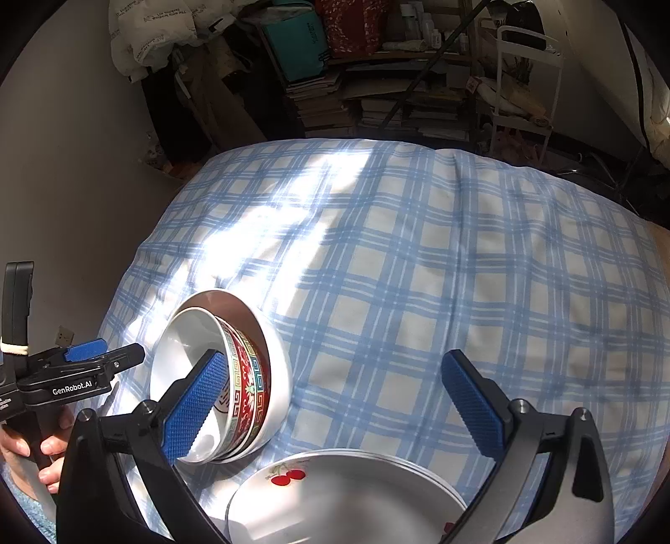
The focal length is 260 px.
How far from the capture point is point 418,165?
0.281 meters

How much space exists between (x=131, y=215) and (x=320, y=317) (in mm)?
1162

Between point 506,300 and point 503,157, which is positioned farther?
point 503,157

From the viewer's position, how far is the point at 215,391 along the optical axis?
9.7 centimetres

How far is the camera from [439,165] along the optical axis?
27.9cm

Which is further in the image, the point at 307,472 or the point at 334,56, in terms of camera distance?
the point at 334,56

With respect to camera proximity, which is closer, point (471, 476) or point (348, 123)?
point (471, 476)

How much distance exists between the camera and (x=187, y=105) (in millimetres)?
687

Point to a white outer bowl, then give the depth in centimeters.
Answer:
(281,377), 15.5 centimeters

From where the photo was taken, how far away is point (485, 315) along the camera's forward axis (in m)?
0.184

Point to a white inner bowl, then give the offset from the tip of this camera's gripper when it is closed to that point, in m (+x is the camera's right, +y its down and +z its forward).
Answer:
(184, 356), offset (-0.130, 0.032, 0.060)

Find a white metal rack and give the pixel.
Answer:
(524, 84)

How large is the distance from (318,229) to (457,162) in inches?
7.77

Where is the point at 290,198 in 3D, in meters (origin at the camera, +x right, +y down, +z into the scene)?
(-0.055, -0.100, 0.312)

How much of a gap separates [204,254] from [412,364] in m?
0.265

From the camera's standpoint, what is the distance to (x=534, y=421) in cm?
5.1

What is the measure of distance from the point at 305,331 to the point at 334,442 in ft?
0.315

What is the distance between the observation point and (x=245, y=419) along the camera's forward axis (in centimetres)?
13.1

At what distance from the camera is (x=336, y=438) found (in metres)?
0.174

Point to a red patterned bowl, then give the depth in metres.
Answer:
[247, 381], 0.141 metres

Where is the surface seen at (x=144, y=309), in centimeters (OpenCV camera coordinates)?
(-27.1, 4.6, 29.4)

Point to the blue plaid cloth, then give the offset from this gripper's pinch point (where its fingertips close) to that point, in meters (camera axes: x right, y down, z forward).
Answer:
(419, 251), offset (0.079, -0.061, 0.105)
